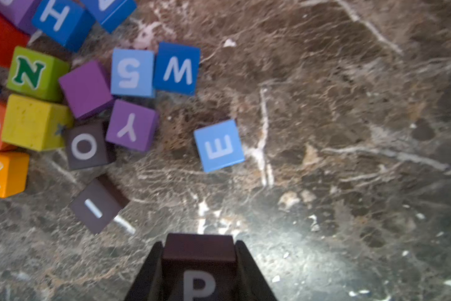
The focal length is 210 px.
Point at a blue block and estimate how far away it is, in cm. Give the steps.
Pixel: (217, 137)
Endpoints: (199, 152), (240, 139)
Span in the image = sqrt((240 - 199)^2 + (152 - 139)^2) = 43 px
Physical span: about 3.0 cm
Distance = focal length * physical span / span in the image = 210 * 3.0 / 43 = 14.7 cm
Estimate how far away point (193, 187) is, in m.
0.16
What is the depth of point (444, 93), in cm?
15.6
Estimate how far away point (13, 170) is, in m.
0.15
